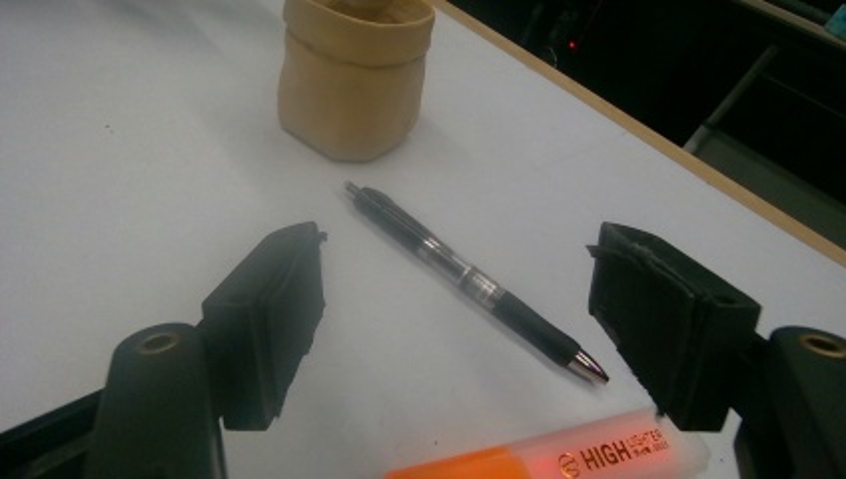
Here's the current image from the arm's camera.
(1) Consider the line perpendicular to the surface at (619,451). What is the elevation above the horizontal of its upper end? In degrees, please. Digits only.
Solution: 88
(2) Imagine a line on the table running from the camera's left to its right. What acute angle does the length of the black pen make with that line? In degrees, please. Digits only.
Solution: 39
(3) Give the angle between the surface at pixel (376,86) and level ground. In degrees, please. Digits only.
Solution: 89
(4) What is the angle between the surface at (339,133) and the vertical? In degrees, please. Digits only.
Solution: 1
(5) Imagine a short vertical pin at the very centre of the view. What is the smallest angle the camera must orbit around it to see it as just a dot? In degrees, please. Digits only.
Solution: 48
